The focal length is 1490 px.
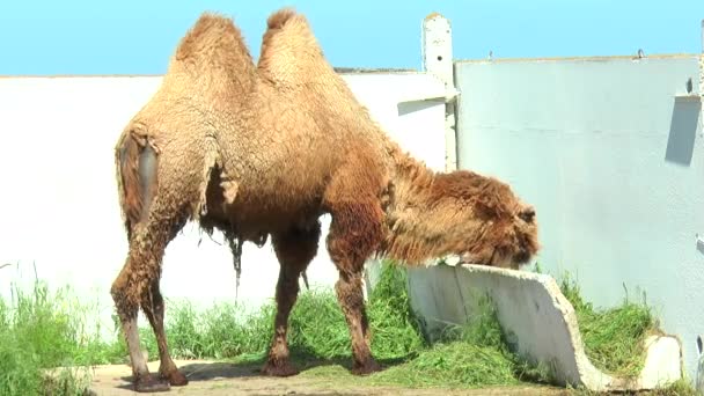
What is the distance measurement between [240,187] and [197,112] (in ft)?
2.07

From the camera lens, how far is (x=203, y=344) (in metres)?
12.8

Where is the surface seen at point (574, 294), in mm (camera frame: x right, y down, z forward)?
(1744, 757, 11641)

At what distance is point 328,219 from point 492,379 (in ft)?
11.9

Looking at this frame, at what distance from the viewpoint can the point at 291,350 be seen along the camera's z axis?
12.3m

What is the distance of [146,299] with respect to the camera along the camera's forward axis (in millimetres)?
10617

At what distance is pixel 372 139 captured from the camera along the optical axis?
11141 millimetres

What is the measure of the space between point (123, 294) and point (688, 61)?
13.8ft

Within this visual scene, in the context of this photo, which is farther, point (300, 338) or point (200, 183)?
point (300, 338)

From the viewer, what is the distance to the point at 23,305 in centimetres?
1188

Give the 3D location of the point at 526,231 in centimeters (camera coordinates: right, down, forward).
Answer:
(133, 25, 1138)

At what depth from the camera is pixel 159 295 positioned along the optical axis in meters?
10.9

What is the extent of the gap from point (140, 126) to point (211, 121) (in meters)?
0.51

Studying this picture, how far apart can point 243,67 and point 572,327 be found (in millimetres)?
3170

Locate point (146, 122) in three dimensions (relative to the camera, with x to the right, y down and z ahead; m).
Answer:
(-1.43, -0.53, 10.38)

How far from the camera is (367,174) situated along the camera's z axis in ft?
36.2

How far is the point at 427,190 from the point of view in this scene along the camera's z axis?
1145 cm

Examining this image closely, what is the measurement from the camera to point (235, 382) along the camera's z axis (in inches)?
432

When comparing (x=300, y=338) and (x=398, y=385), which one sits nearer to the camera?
(x=398, y=385)

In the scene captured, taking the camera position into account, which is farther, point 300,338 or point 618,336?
point 300,338

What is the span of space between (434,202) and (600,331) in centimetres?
174
